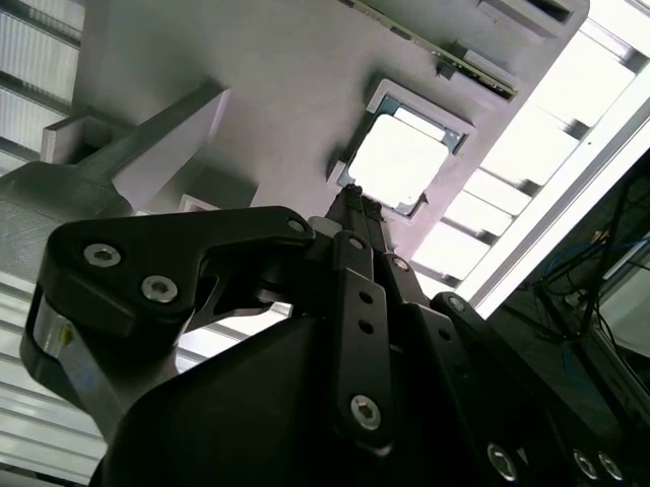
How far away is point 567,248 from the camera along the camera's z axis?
3.930ft

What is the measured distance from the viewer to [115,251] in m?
0.07

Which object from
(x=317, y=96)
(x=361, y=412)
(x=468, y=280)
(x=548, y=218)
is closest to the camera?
(x=361, y=412)

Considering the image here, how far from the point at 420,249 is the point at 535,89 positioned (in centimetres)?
11.3

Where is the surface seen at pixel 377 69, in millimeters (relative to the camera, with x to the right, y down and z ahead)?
(27, -88, 204)

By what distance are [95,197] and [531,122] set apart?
0.22 metres

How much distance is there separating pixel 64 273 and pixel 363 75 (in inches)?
7.01

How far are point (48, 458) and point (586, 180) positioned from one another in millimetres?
548

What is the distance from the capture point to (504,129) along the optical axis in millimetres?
218

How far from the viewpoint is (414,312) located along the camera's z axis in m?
0.10

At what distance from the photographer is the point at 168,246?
0.273 ft

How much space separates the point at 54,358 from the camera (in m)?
0.08

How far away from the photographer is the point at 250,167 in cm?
23.5

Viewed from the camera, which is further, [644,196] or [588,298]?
[644,196]

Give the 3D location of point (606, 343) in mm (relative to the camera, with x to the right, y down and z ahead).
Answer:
(724, 261, 1017)

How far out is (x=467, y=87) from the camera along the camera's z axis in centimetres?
18.8

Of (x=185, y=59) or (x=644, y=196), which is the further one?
(x=644, y=196)

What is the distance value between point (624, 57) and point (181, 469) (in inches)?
10.22

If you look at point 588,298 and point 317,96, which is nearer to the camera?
point 317,96

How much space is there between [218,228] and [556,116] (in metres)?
0.21

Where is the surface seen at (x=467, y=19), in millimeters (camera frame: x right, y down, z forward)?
(69, -106, 191)

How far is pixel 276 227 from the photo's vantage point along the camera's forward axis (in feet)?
0.35

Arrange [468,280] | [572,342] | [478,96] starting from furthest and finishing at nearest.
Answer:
[572,342], [468,280], [478,96]
